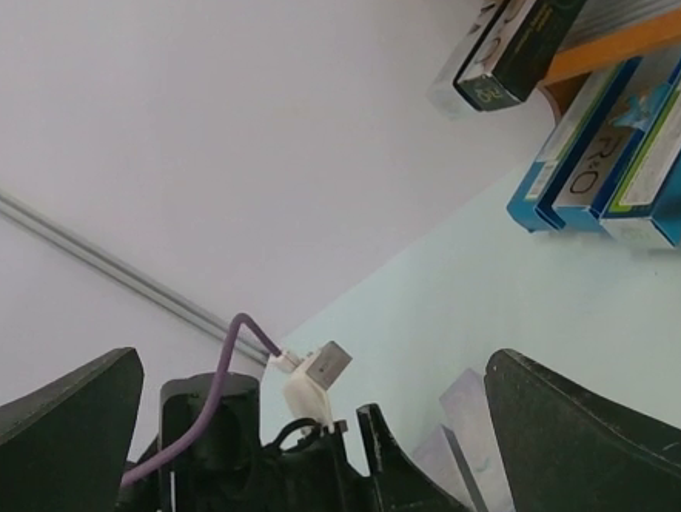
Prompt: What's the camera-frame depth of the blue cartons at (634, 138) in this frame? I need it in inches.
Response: 19.8 inches

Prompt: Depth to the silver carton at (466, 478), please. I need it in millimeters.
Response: 465 millimeters

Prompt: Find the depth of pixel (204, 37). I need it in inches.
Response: 28.7 inches

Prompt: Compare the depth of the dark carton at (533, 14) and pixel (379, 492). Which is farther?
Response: the dark carton at (533, 14)

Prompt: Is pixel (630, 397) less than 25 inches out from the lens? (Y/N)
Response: Y

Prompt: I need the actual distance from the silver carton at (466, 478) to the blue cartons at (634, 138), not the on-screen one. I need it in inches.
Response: 12.6 inches

